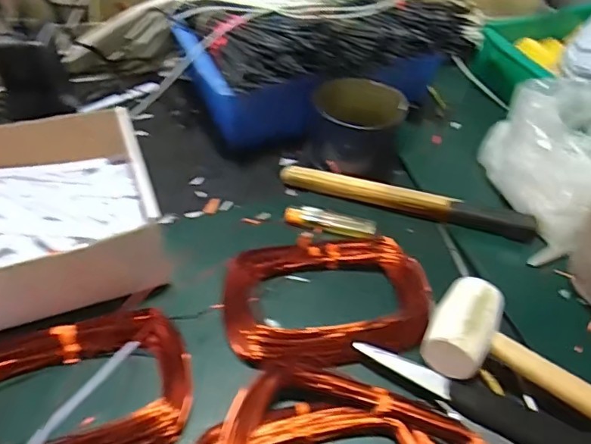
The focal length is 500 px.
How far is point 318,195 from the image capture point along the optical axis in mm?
542

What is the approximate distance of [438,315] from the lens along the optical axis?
39.9cm

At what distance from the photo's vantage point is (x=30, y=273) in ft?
1.254

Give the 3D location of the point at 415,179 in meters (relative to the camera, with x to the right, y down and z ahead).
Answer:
(0.137, -0.048, 0.572)

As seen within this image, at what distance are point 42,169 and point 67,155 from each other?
0.028 m

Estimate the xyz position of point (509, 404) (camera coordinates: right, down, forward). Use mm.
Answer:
(168, 143, 394)

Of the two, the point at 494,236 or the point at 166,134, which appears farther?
the point at 166,134

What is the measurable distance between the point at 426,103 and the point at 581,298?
32.3 cm

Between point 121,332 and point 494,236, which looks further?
point 494,236

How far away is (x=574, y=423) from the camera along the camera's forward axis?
38.1 cm

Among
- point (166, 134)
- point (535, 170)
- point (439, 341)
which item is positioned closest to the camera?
point (439, 341)

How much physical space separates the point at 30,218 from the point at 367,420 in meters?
0.335

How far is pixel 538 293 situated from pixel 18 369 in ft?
1.485

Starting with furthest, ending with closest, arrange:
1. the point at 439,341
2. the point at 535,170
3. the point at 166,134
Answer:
the point at 166,134 → the point at 535,170 → the point at 439,341

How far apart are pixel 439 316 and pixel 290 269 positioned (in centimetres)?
14.1

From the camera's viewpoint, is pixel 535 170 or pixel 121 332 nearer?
pixel 121 332

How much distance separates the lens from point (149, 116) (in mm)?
624

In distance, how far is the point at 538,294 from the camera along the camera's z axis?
1.550 ft

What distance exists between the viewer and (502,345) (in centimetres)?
40.3

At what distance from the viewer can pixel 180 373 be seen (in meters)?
0.379

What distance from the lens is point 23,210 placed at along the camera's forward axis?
45.5cm

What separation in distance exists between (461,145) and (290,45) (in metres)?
0.243

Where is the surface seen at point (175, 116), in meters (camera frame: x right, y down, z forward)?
(-0.147, -0.130, 0.618)
